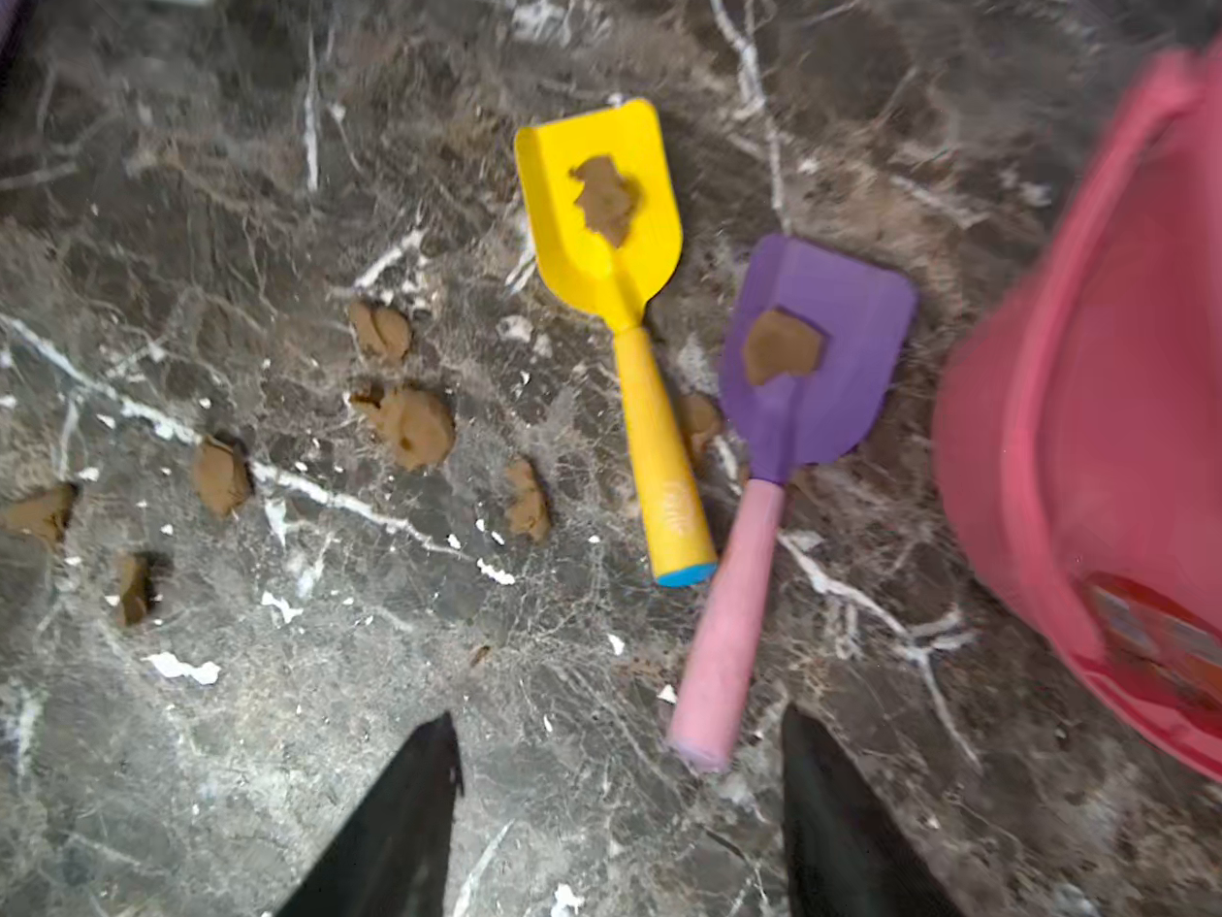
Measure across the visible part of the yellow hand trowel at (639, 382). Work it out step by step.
True size ≈ 20.1 cm
Edge pixels: (581, 115), (683, 585)
Apparent size = sqrt((683 - 581)^2 + (585 - 115)^2) = 481 px
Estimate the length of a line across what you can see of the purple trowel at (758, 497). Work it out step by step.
True size ≈ 19.7 cm
Edge pixels: (672, 746), (842, 256)
Apparent size = sqrt((842 - 672)^2 + (746 - 256)^2) = 519 px
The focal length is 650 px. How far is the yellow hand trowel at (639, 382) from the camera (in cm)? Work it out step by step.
Distance = focal length * true size / apparent size = 650 * 20.1 / 481 = 27.2 cm
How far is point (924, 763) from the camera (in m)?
0.261
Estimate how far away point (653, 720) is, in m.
0.266
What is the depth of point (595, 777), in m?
0.261
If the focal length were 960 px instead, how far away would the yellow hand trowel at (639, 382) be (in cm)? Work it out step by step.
Distance = focal length * true size / apparent size = 960 * 20.1 / 481 = 40.1 cm
